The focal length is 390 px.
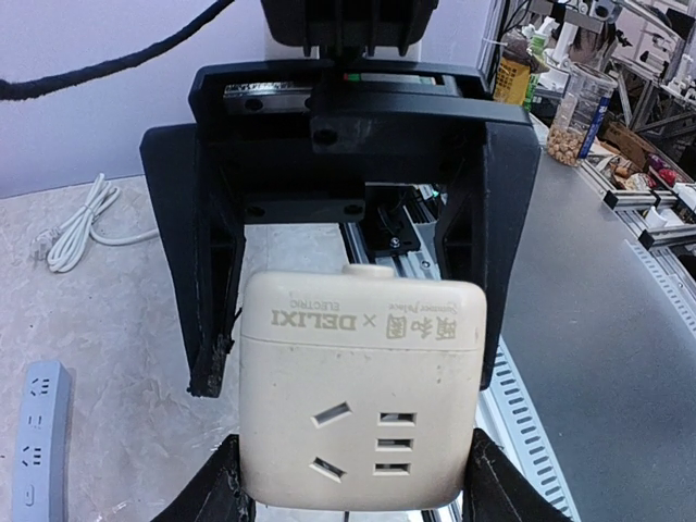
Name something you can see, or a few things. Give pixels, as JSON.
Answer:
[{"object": "clear jar", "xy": [581, 110]}]

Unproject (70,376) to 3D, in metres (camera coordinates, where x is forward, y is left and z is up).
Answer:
(0.301, 0.278, -0.115)

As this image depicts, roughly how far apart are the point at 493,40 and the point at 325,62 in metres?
0.624

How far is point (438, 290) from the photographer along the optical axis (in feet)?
0.262

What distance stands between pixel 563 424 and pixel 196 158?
0.388 meters

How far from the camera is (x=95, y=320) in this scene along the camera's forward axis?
0.357 metres

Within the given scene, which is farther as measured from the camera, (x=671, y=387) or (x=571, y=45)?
(x=571, y=45)

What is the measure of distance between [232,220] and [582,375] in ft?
1.318

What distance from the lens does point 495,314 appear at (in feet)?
0.339

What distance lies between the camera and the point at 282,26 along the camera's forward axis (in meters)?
0.068

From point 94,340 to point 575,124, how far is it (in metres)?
0.870

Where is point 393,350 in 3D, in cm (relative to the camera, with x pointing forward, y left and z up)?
(7.8, -0.9, -1.8)

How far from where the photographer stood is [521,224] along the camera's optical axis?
0.101 m

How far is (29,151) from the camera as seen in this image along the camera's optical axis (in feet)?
1.714

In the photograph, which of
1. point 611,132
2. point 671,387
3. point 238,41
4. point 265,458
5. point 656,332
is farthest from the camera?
point 611,132

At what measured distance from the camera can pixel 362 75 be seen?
0.108m

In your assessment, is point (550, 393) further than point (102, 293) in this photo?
No

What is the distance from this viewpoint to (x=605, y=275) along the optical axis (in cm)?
47.6
